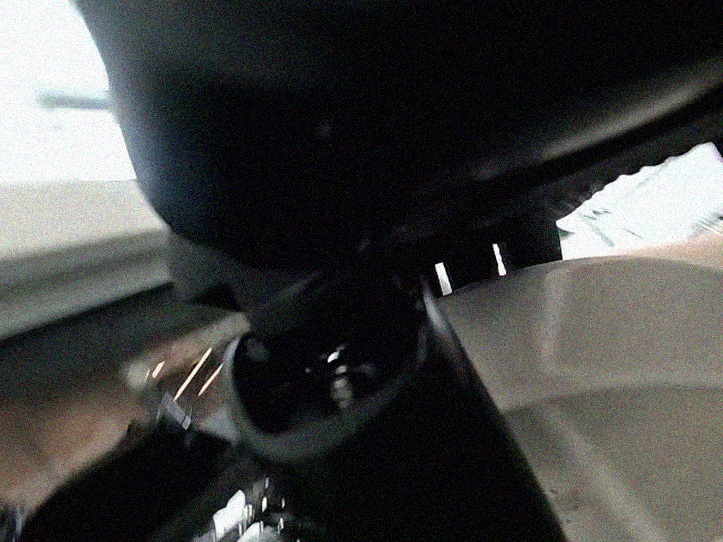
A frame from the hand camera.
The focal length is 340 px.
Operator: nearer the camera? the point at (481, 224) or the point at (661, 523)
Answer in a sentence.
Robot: Of the two, the point at (481, 224) and the point at (661, 523), the one nearest the camera is the point at (481, 224).
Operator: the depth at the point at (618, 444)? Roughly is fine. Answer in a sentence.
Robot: Seen from the camera, the point at (618, 444) lies at a depth of 0.12 m.
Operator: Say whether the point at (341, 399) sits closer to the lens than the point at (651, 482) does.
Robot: yes
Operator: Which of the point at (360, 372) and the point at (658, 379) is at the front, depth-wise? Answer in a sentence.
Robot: Looking at the point at (360, 372) and the point at (658, 379), the camera sits closer to the point at (360, 372).
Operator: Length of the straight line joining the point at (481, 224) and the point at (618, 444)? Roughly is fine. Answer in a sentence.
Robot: The distance of the point at (481, 224) from the point at (618, 444) is about 0.11 m.
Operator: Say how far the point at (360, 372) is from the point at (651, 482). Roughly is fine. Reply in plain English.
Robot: Straight-line distance, the point at (360, 372) to the point at (651, 482): 0.12 m.
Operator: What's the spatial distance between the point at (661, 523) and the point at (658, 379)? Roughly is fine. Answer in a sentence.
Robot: A string stretched from the point at (661, 523) to the point at (658, 379) would measure 0.05 m.
